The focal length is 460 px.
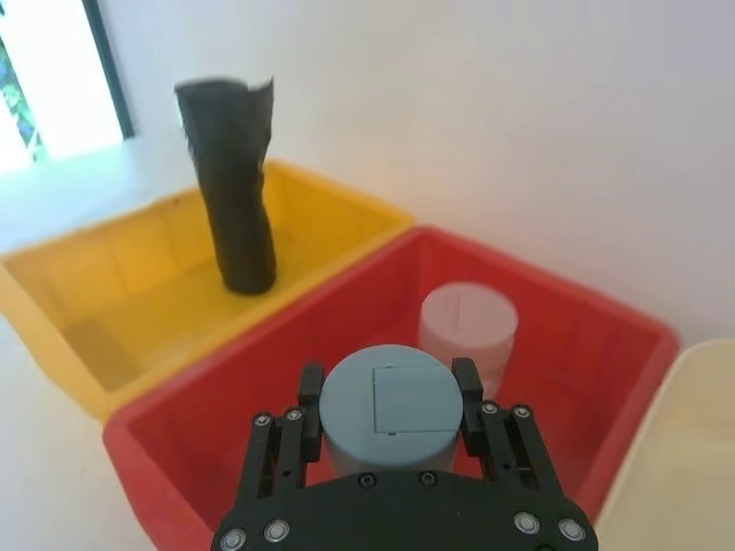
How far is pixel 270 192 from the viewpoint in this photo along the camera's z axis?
432mm

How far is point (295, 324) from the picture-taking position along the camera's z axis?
26.2 cm

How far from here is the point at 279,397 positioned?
0.276m

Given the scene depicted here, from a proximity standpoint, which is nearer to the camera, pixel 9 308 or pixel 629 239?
pixel 9 308

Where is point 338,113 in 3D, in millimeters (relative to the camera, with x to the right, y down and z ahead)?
(-30, -161, 451)

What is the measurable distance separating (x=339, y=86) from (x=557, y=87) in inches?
8.26

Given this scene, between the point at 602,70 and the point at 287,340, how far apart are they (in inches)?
10.13

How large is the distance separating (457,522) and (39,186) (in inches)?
24.72

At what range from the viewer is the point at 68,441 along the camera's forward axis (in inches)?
10.52

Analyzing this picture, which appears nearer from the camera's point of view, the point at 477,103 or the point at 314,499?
the point at 314,499

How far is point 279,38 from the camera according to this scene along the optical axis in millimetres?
459

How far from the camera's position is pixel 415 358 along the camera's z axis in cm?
15.8

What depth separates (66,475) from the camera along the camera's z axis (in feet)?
0.821

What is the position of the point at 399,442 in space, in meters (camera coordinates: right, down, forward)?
(0.010, 0.052, 0.139)

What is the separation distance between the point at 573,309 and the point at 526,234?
11.1 cm

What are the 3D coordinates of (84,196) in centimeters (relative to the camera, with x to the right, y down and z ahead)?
(-32.8, -9.0, 52.0)

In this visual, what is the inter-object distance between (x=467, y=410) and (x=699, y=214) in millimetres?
237

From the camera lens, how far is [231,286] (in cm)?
36.9

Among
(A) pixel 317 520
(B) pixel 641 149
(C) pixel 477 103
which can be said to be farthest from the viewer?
(C) pixel 477 103

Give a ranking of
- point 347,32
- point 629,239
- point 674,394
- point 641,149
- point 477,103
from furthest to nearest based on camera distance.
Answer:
point 347,32
point 477,103
point 629,239
point 641,149
point 674,394

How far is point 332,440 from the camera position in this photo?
14.1cm

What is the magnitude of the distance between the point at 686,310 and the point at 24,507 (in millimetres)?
422

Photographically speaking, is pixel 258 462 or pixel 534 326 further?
pixel 534 326
